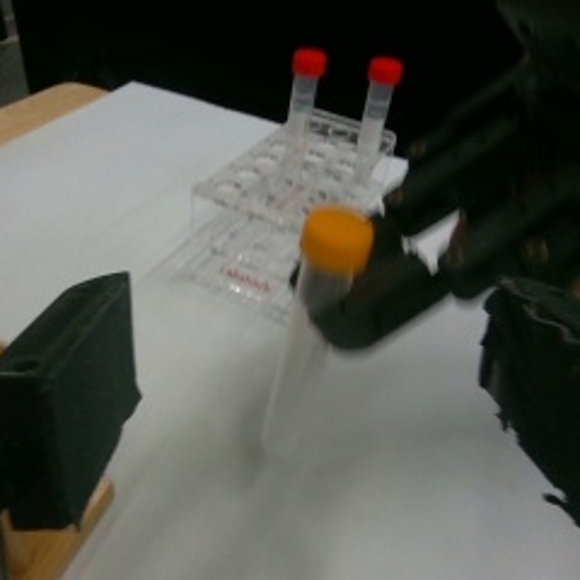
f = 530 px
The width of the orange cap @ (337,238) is 1.9 centimetres.
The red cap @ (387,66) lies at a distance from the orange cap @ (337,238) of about 25.2 centimetres.
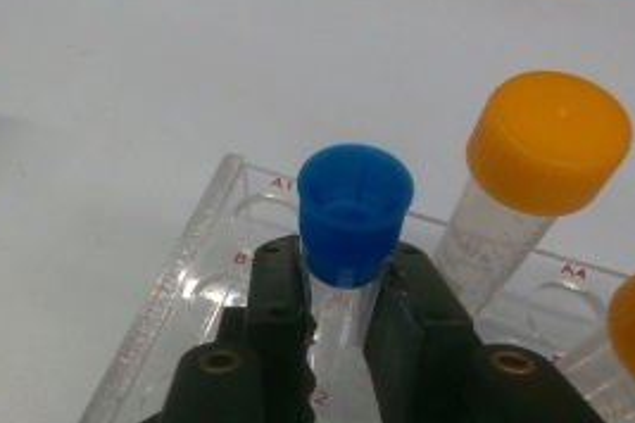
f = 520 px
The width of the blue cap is 1.3 centimetres.
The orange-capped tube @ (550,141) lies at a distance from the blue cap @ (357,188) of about 3.0 centimetres.
